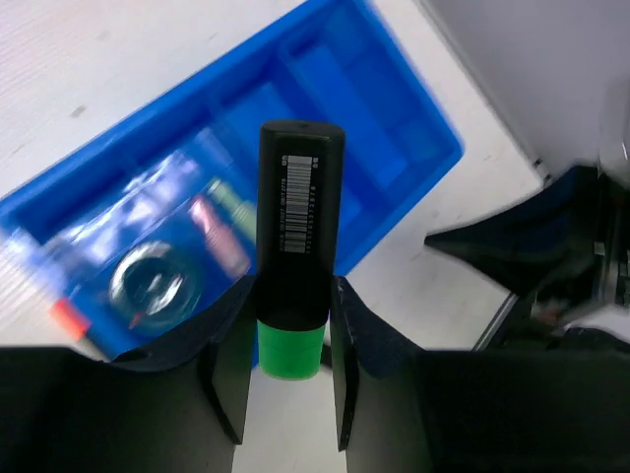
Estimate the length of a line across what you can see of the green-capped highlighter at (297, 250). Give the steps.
Actual size ≈ 2.5 cm
Edges: (257, 248), (335, 253)
Apparent size = √((335 - 257)² + (253 - 248)²) = 78 px
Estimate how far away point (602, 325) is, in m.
0.579
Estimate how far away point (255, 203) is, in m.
0.372
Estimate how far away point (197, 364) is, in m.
0.067
